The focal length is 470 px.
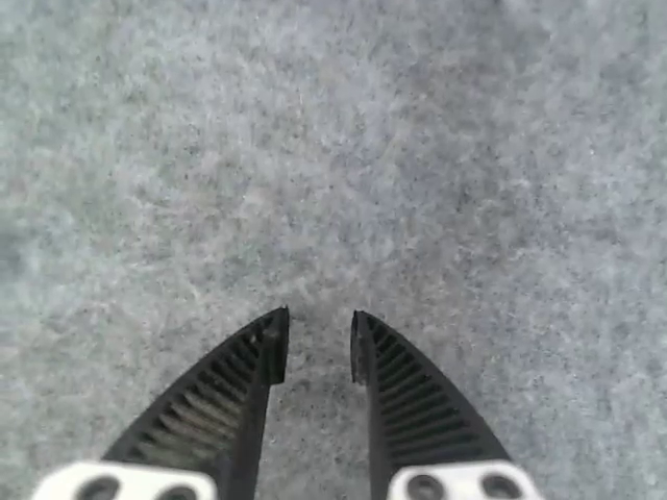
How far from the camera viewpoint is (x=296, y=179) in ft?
0.456

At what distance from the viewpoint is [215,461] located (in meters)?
0.080

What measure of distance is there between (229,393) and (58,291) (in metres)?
0.066

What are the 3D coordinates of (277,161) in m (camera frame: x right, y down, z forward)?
(-0.019, -0.026, 0.139)

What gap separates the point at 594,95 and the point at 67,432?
7.36 inches

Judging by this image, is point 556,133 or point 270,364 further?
point 556,133

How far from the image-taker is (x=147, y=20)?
0.137 meters

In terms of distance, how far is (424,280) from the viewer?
0.467ft

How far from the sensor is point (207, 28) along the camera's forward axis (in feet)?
0.456

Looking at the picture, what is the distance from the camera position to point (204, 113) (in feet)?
0.450

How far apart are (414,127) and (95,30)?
9.7 cm

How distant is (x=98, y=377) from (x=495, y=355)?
0.376 feet

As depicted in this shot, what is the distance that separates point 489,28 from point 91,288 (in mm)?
142

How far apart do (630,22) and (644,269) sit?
3.23 inches

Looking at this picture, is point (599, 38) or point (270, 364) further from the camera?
point (599, 38)

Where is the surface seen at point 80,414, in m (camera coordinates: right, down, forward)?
(-0.071, 0.044, 0.128)

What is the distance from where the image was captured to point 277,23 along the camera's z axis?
0.141 metres

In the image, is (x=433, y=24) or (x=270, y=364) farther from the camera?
(x=433, y=24)

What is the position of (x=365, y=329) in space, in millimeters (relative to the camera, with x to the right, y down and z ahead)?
(6, 20, 120)

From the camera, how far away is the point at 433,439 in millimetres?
92

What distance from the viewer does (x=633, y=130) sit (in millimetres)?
154
